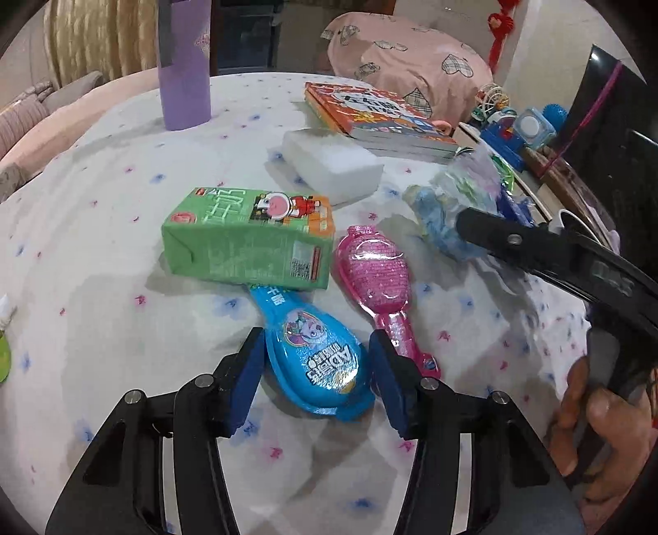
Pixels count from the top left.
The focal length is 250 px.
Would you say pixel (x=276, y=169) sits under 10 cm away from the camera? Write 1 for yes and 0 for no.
0
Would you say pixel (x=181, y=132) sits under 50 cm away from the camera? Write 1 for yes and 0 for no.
1
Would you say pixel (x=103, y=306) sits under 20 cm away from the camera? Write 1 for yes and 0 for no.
1
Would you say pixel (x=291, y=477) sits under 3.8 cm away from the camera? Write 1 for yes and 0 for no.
0
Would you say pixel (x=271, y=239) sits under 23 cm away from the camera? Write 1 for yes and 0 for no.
1
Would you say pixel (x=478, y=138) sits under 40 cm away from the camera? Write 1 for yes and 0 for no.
0
